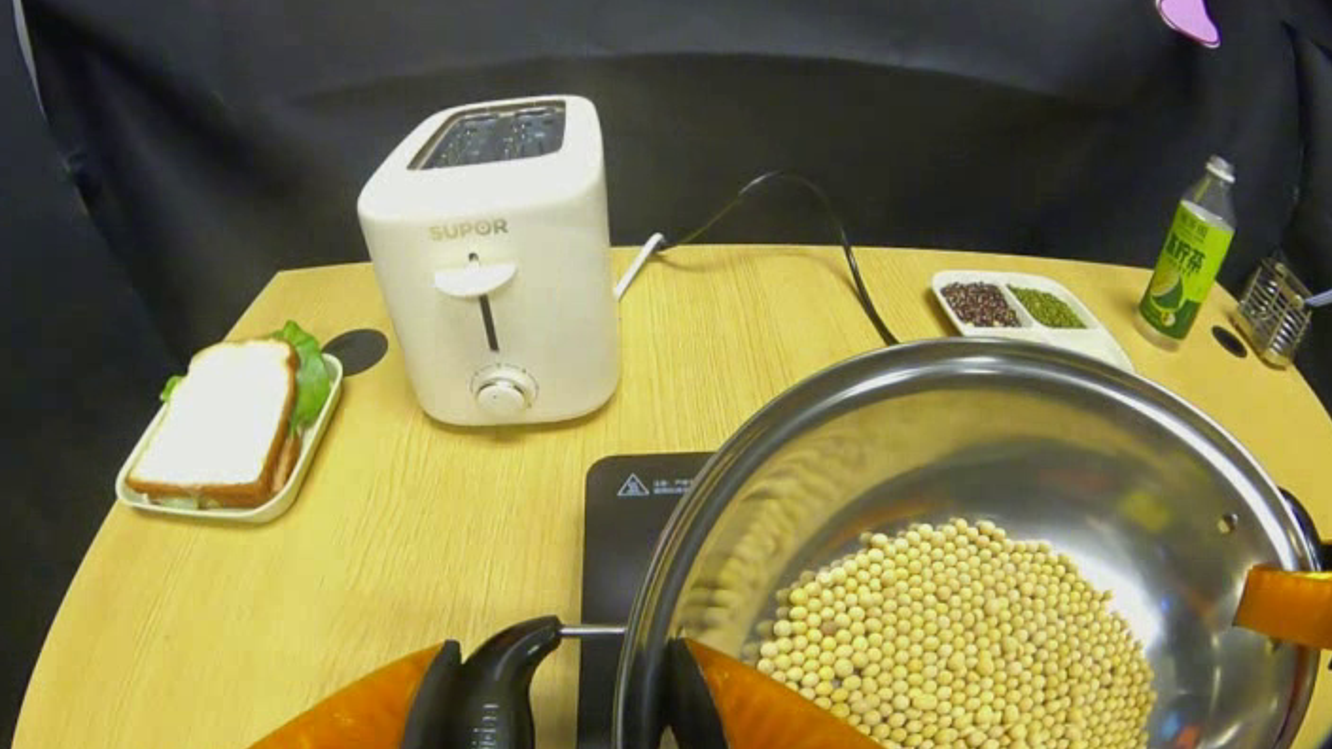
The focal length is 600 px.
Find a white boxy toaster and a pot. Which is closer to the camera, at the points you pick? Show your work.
White boxy toaster: at (481, 201), depth ≈ 24.0 cm
Pot: at (977, 428), depth ≈ 19.4 cm
Compare the depths: 19.4 < 24.0
Closer: pot
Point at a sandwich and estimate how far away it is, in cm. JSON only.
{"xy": [246, 396], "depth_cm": 30.6}
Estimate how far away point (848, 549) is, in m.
0.206
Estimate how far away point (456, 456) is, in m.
0.326
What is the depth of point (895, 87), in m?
0.430
